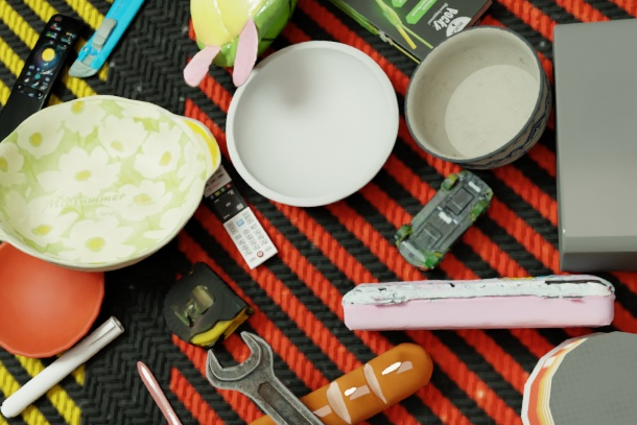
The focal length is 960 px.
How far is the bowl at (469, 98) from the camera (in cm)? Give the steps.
Endpoints: (405, 98), (552, 98)
Real size ≈ 11.9 cm
Size in pixels = 552 - 405 = 147 px
Depth = focal length * real size / size in pixels = 960 * 11.9 / 147 = 77.7 cm
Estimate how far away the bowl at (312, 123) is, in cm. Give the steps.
Endpoints: (226, 123), (399, 123)
Real size ≈ 15.1 cm
Size in pixels = 399 - 226 = 173 px
Depth = focal length * real size / size in pixels = 960 * 15.1 / 173 = 83.8 cm
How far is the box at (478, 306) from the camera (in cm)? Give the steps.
Endpoints: (342, 304), (614, 301)
Real size ≈ 20.9 cm
Size in pixels = sqrt((614 - 342)^2 + (304 - 301)^2) = 272 px
Depth = focal length * real size / size in pixels = 960 * 20.9 / 272 = 73.8 cm
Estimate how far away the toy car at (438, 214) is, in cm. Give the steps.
Endpoints: (479, 177), (406, 260)
Real size ≈ 9.1 cm
Size in pixels = sqrt((479 - 406)^2 + (260 - 177)^2) = 111 px
Depth = focal length * real size / size in pixels = 960 * 9.1 / 111 = 78.7 cm
